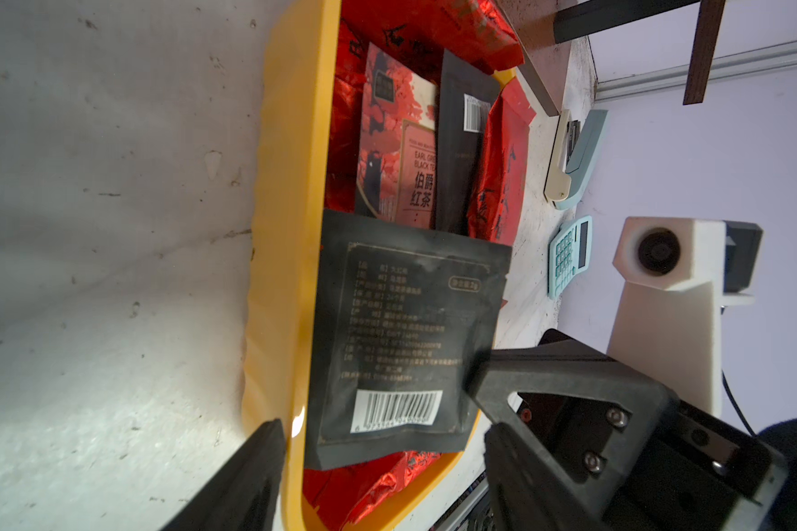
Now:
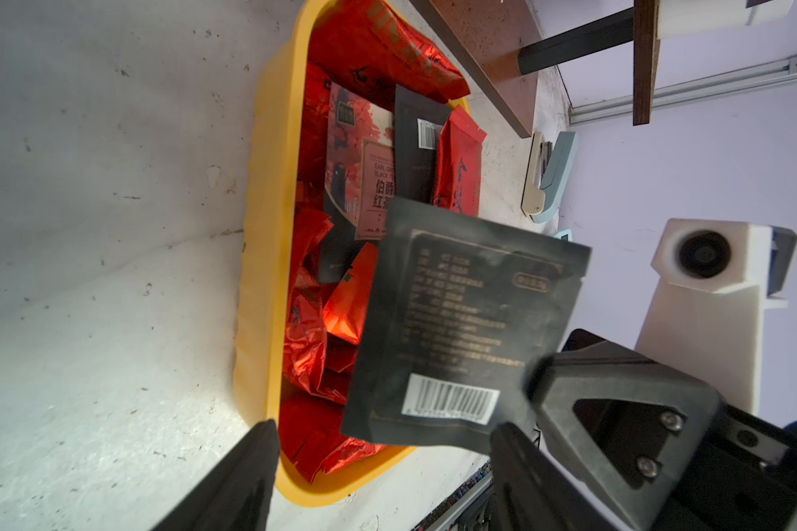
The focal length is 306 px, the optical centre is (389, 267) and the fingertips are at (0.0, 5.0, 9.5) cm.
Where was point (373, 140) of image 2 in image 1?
[414, 122]
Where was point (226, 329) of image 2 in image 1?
[233, 348]
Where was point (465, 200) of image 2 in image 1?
[511, 194]
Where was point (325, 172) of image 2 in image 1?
[357, 163]
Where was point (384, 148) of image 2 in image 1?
[425, 131]
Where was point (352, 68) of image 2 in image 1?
[386, 27]
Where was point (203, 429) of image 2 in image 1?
[208, 464]
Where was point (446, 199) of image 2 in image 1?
[494, 194]
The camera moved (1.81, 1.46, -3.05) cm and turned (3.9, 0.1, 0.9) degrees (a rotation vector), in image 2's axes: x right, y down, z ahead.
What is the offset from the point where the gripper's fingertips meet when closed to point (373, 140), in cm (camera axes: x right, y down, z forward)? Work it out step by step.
Same point in image 1: (414, 122)
Lens distortion: small
Without the rotation = (414, 122) rotated by (-3.9, -0.1, -0.9) degrees = (411, 146)
Parallax in x = 411 - 373 = 38 px
Pixels from centre = 411 - 389 = 22 px
Depth = (focal length * move right - pixels from centre * move ahead) / parallax = (306 * 1.81 - 22 * (-3.05)) / 38 = (553.86 - (-67.1)) / 38 = 620.96 / 38 = 16.3 cm
Right of the camera: about -0.9 cm
Down from the camera: about -6.3 cm
Offset = (right, down, depth) - fingertips = (-0.9, -6.3, 16.3) - (0.0, 5.0, 9.5) = (-0.9, -11.3, 6.8) cm
Between the fingers? no
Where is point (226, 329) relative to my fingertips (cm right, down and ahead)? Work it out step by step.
Same point in image 1: (233, 348)
Lens distortion: small
Without the rotation = (233, 348) rotated by (-3.9, -0.1, -0.9) degrees = (231, 373)
Parallax in y = 373 - 329 = 44 px
Pixels from centre = 373 - 267 = 106 px
Depth = (focal length * move down - pixels from centre * move ahead) / parallax = (306 * 1.46 - 106 * (-3.05)) / 44 = (446.76 - (-323.3)) / 44 = 770.06 / 44 = 17.5 cm
Right of the camera: about -9.3 cm
Down from the camera: about 3.3 cm
Offset = (right, down, depth) - fingertips = (-9.3, 3.3, 17.5) - (0.0, 5.0, 9.5) = (-9.3, -1.7, 8.0) cm
Between the fingers? no
